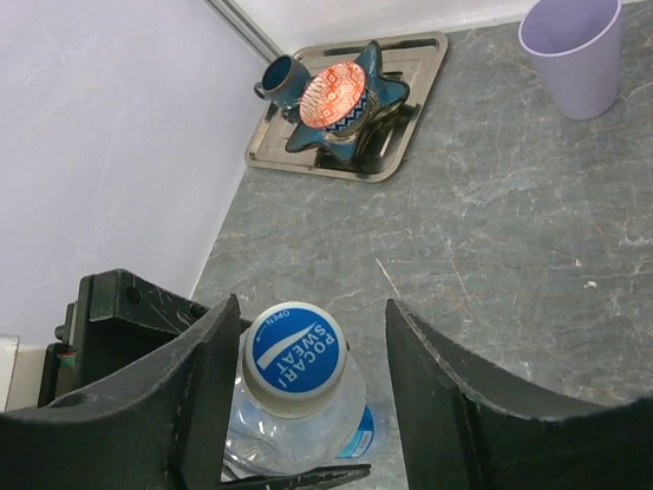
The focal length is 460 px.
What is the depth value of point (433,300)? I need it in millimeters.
It's about 550 millimeters away.
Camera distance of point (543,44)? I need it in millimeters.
Roughly 487 millimeters from the viewpoint.
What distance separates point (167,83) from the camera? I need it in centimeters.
I'd estimate 80.3 centimeters.
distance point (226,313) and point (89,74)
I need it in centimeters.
Around 72.7 centimeters, point to point.
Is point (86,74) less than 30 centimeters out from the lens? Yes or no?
No.
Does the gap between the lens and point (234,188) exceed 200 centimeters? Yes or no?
No.
